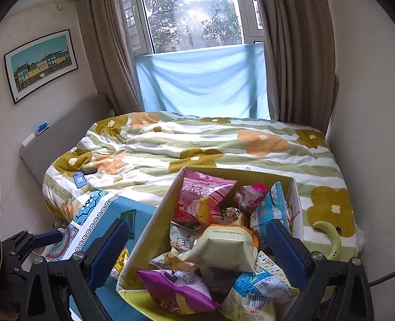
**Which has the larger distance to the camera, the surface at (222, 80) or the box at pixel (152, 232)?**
the surface at (222, 80)

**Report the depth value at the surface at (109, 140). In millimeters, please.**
about 1180 millimeters

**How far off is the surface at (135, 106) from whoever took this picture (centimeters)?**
about 148.9 centimeters

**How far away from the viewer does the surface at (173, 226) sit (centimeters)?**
about 30.6 centimeters

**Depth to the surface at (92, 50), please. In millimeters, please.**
about 1116 millimeters

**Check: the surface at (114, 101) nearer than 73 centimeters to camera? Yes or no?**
no

